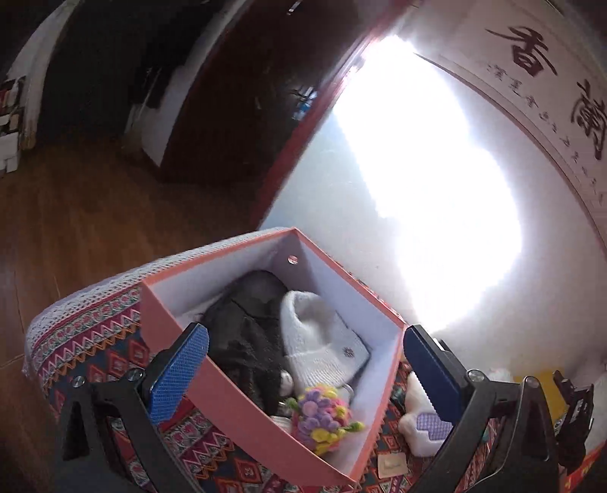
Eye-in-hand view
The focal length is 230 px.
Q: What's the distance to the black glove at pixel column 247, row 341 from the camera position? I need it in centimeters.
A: approx. 29.3 cm
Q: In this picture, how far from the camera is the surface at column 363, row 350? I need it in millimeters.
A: approx. 442 mm
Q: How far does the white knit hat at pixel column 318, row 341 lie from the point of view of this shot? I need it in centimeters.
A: approx. 38.8 cm
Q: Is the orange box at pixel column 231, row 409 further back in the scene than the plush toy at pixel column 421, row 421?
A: no
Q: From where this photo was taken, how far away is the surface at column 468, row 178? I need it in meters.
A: approx. 0.605 m
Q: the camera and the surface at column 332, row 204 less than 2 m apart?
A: yes
